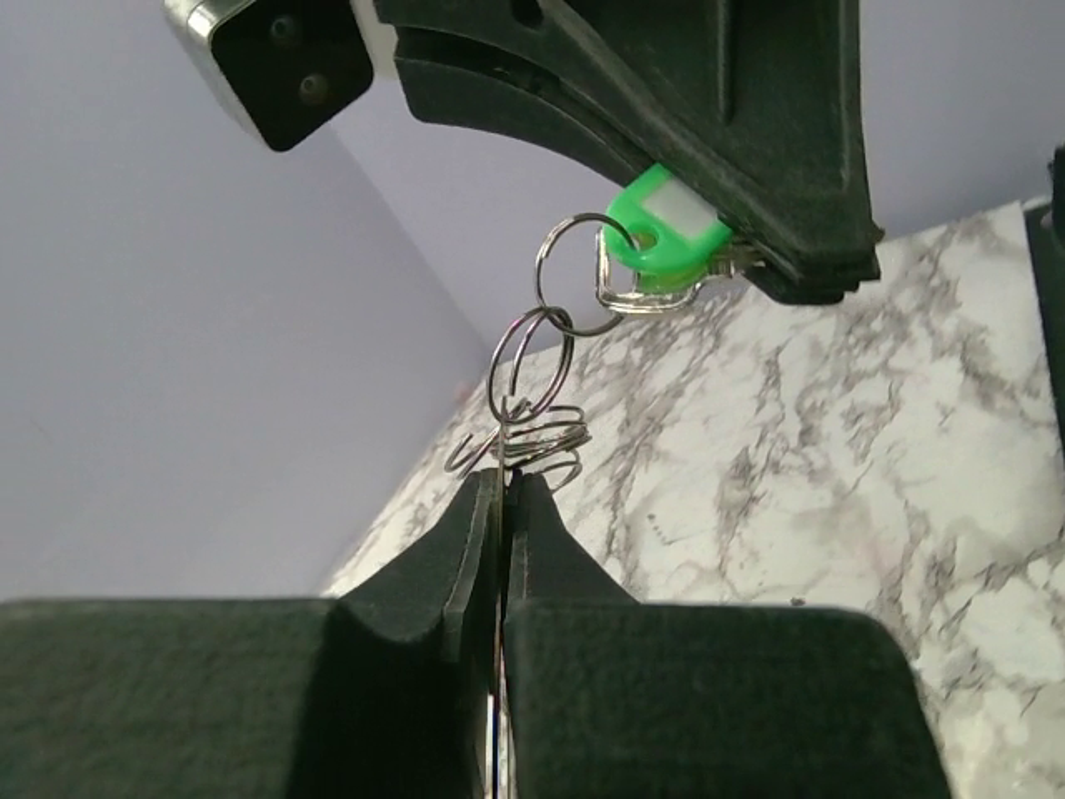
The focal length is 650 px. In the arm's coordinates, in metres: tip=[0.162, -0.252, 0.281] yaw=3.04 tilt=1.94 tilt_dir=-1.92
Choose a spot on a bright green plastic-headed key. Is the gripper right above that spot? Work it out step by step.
Bright green plastic-headed key: at (674, 228)
Going straight down, the gripper lands: below the picture
Error right in the picture ≈ 0.060 m
Error up in the picture ≈ -0.002 m
Picture right, in the arm's axes = (cos(yaw), sin(yaw)) = (cos(3.04), sin(3.04)) = (-0.995, 0.101)
Picture up, in the arm's axes = (-sin(yaw), cos(yaw)) = (-0.101, -0.995)
Move = error right × picture right + error up × picture up = 0.060 × (-0.995, 0.101) + (-0.002) × (-0.101, -0.995) = (-0.059, 0.008) m
New position = tip + move = (0.162, -0.252) + (-0.059, 0.008) = (0.103, -0.244) m
Length of the move = √((-0.059)² + 0.008²) = 0.060 m
Lined up (within 0.02 m)? 0.060 ≥ 0.02, so no
